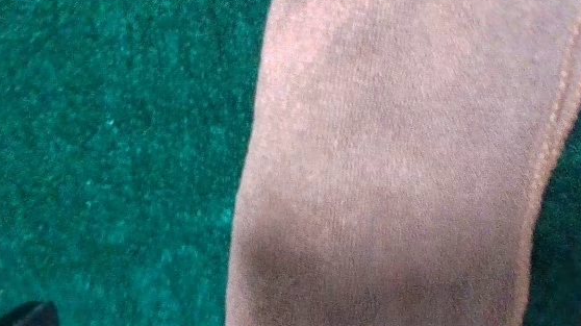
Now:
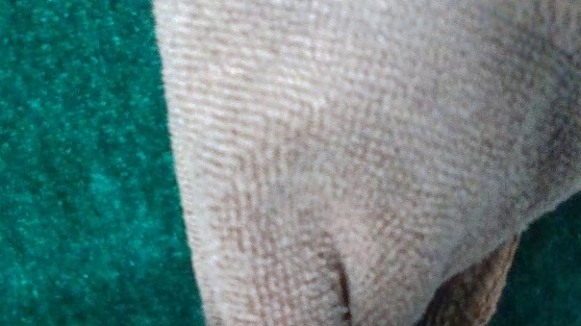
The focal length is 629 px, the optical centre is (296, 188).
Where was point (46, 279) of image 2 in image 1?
[198, 93]
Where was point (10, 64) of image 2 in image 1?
out of view
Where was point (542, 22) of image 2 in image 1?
out of view
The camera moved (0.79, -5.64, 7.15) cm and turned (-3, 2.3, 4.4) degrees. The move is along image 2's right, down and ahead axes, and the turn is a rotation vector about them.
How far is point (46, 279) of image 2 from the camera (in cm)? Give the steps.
Match in image 1: (198, 93)
Lens distortion: small
With the camera's turn undone = (198, 93) rotated by (3, -2.3, -4.4) degrees = (163, 67)
Disparity in y = 67 − 279 = -212 px
Pixels from centre = 67 − 188 = -121 px
Depth = (focal length × move down − pixels from centre × move ahead) / disparity = (629 × (-5.64) − (-121) × 7.15) / (-212) = (-3547.56 − (-865.15)) / (-212) = -2682.41 / (-212) = 12.7 cm
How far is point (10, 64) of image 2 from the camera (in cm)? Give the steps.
Match in image 1: out of view, so can't triangulate
Estimated depth ≈ 11.2 cm
